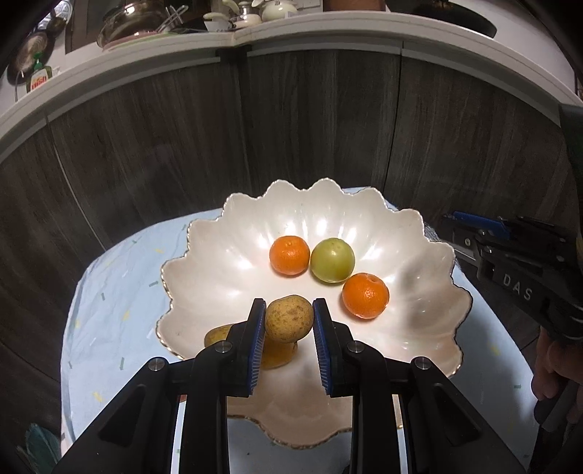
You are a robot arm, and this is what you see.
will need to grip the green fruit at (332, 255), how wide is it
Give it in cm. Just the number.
4.6
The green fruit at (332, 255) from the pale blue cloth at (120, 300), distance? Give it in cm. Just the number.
27.5
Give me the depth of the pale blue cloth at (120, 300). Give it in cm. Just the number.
23.1
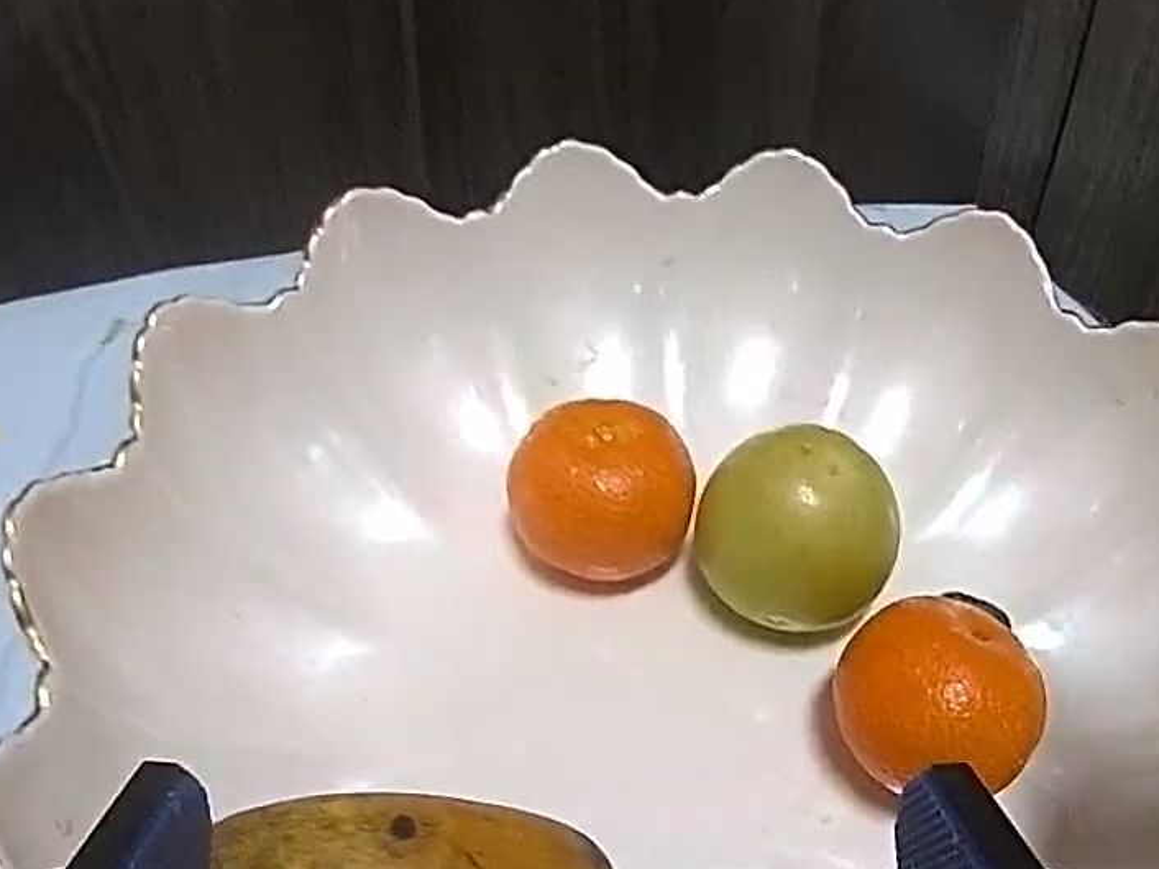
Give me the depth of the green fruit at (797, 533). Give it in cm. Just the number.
21.5
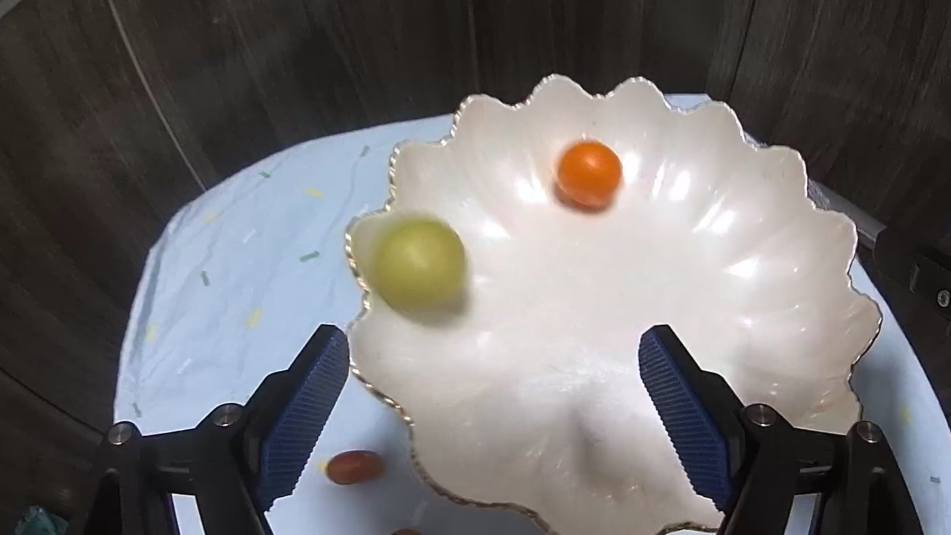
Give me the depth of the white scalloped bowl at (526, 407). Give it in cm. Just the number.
19.8
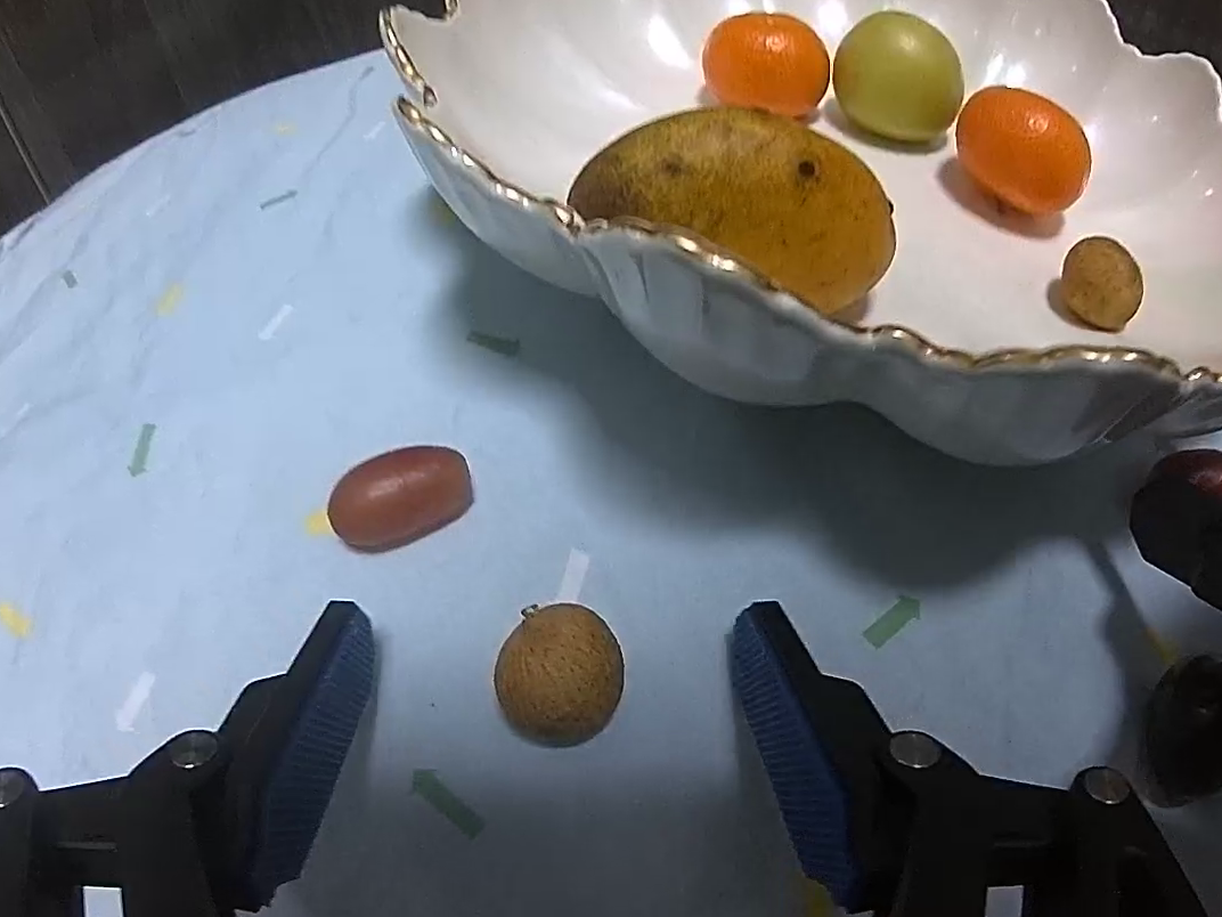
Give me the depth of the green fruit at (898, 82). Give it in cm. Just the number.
18.8
